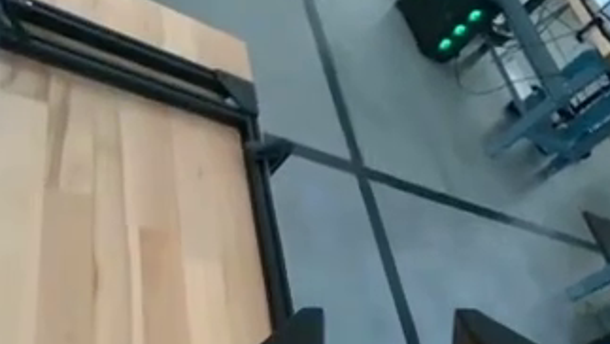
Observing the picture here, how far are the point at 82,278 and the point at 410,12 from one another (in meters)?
3.450

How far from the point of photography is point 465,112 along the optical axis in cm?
358.2

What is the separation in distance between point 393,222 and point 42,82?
190.8cm

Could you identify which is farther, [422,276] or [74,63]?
[422,276]

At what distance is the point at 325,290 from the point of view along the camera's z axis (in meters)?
1.959

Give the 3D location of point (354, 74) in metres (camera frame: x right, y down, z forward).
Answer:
(0.240, -0.461, 2.996)

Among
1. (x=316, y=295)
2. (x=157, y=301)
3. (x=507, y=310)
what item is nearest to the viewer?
(x=157, y=301)

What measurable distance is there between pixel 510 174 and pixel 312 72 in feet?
4.569

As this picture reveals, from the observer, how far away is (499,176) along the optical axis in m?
3.314

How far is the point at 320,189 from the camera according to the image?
2.276 m

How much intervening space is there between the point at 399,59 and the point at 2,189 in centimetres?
305.0

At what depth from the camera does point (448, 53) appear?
367.5cm

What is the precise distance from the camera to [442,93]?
11.608 ft

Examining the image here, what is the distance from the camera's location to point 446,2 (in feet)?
11.754

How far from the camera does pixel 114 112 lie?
70.8cm

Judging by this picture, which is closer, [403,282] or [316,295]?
[316,295]

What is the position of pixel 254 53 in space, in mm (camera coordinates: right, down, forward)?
(-205, -476, 2568)

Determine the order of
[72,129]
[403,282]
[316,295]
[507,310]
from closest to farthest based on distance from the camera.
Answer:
1. [72,129]
2. [316,295]
3. [403,282]
4. [507,310]

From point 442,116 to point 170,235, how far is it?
112.64 inches

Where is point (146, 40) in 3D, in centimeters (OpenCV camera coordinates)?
(-20.3, -16.7, 81.4)

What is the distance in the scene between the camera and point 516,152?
3690mm

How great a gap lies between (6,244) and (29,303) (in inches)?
2.29
